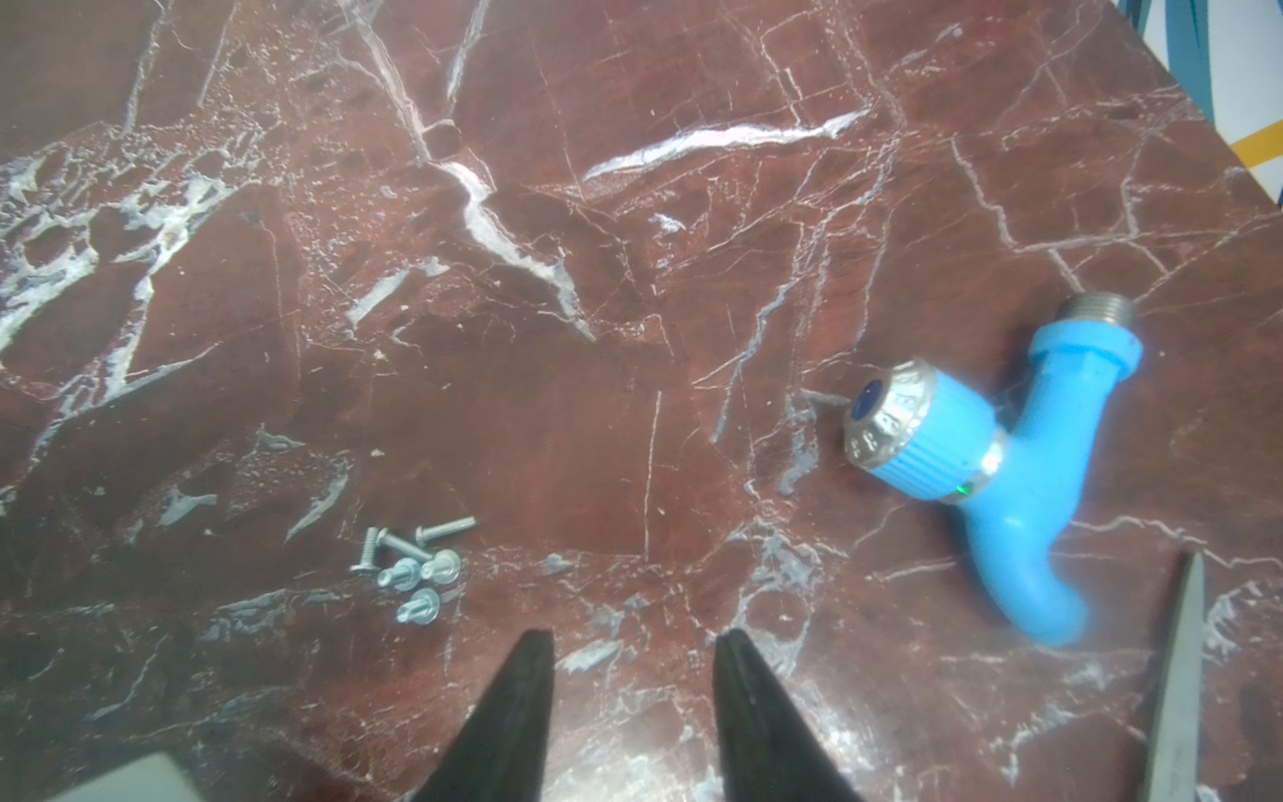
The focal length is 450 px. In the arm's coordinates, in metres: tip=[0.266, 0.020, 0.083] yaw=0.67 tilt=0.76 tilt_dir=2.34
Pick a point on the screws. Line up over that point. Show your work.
Screws: pixel (440, 566)
Where the gripper would land: (651, 605)
Gap right in the picture ≈ -0.081 m
Gap up in the picture ≈ 0.012 m
Picture right, in the arm's axes = (cos(yaw), sin(yaw)) = (cos(0.67), sin(0.67)) = (0.784, 0.621)
Picture up, in the arm's axes = (-sin(yaw), cos(yaw)) = (-0.621, 0.784)
Move = gap right × picture right + gap up × picture up = -0.081 × (0.784, 0.621) + 0.012 × (-0.621, 0.784) = (-0.071, -0.041) m
New position = tip + move = (0.266, 0.020) + (-0.071, -0.041) = (0.195, -0.021) m
Length of the move = √((-0.071)² + (-0.041)²) = 0.082 m
Already lined up (within 0.02 m)? 0.082 ≥ 0.02, so no
